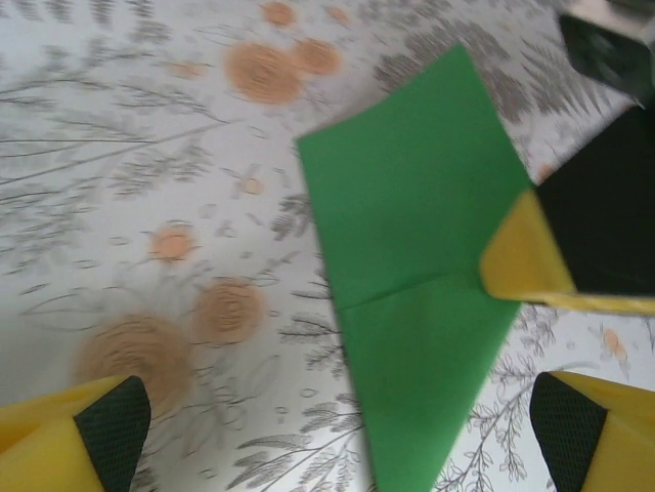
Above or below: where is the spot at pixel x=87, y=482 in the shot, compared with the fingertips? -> below
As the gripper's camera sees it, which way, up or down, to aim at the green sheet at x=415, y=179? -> up
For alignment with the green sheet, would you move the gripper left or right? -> right
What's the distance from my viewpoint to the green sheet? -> approx. 19.3 centimetres
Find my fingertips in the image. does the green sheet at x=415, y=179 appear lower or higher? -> higher
